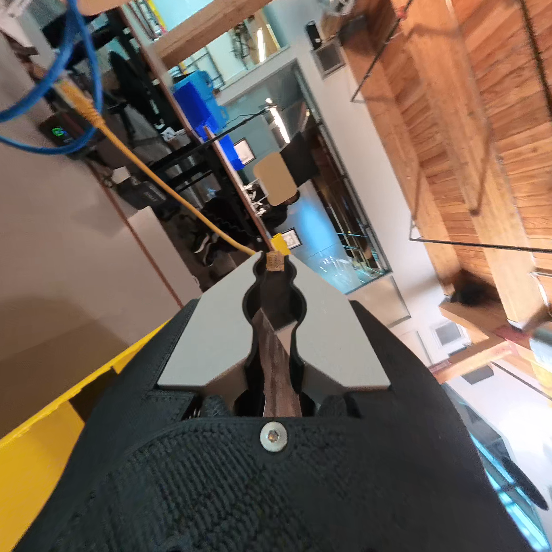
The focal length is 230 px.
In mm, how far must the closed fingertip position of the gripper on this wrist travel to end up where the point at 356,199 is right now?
4221

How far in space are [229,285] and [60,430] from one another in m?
0.322

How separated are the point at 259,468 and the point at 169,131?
406.6cm

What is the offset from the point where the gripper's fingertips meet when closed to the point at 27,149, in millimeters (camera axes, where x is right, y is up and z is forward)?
(-312, 145, 138)

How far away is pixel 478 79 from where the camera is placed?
2322mm

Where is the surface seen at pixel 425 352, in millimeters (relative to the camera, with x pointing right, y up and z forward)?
(2873, -1466, 4446)

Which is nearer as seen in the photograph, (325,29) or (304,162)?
(304,162)

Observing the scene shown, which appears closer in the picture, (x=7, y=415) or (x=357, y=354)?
(x=357, y=354)

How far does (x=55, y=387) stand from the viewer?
0.280m

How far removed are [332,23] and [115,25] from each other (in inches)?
114.54

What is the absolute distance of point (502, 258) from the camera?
274.1 cm

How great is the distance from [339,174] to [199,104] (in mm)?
2743

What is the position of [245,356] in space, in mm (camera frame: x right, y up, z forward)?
(-9, -25, 72)

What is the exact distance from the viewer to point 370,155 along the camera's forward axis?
12.208 ft

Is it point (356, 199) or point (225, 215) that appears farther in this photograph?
point (356, 199)

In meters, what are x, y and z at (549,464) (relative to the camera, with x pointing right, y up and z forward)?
(3.924, -2.710, 3.326)

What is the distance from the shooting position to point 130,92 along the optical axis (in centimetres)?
208.2

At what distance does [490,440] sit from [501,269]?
8.930 feet

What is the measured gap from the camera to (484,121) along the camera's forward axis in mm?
2432

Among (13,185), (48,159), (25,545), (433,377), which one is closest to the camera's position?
(25,545)

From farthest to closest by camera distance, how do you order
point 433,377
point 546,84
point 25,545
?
point 546,84 > point 433,377 > point 25,545

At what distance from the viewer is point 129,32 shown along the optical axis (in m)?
1.684

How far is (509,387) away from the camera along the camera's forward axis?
377.1 cm

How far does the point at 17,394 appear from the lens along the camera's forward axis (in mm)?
246

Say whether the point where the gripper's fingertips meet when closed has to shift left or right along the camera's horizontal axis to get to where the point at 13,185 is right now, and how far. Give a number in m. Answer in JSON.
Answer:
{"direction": "left", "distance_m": 0.403}

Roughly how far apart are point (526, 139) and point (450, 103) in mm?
776

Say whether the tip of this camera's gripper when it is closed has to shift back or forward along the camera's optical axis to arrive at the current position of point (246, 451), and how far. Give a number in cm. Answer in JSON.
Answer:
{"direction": "back", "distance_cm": 10.6}
